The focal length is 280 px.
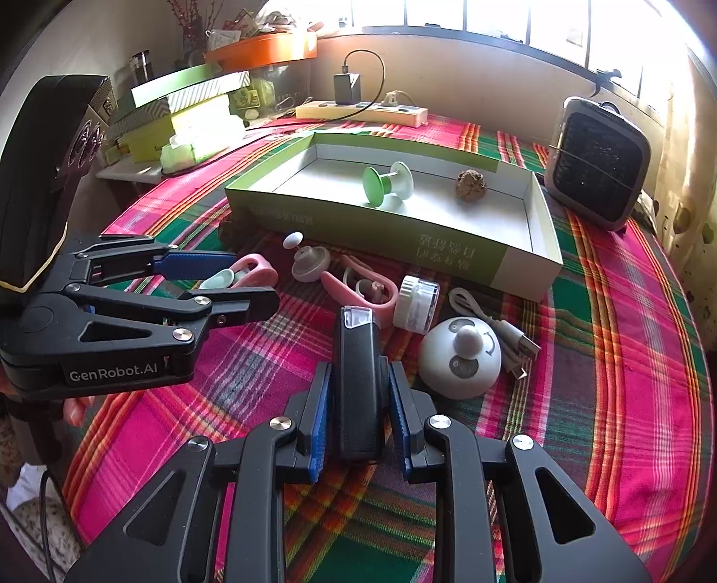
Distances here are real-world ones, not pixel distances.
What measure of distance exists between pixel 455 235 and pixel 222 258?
5.57 inches

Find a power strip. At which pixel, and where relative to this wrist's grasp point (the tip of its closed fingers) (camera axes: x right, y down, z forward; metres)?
(367,115), offset (0.018, -0.363, 0.278)

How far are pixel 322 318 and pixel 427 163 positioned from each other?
0.199 meters

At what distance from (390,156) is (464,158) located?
76mm

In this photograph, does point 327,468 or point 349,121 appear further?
point 349,121

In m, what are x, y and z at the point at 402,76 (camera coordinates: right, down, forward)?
(0.106, -0.518, 0.475)

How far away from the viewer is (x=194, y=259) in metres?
0.146

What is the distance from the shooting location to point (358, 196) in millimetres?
229

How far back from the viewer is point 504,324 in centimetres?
12.6

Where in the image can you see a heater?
[598, 162]

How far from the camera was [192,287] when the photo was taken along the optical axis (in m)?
0.173

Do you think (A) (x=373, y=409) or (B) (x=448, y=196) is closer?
(A) (x=373, y=409)

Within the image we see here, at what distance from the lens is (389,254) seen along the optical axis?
0.573 ft

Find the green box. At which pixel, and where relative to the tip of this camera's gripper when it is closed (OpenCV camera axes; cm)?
(448,251), offset (5.2, -6.5, 2.4)

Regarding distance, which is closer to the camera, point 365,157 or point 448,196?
point 448,196

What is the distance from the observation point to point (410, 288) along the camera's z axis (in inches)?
5.04

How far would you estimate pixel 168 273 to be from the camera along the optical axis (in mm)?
137

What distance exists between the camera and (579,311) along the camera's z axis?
146 mm

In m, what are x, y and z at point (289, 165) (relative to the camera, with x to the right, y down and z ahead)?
(-0.068, -0.137, 0.251)

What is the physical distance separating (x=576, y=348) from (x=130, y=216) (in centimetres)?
47.5
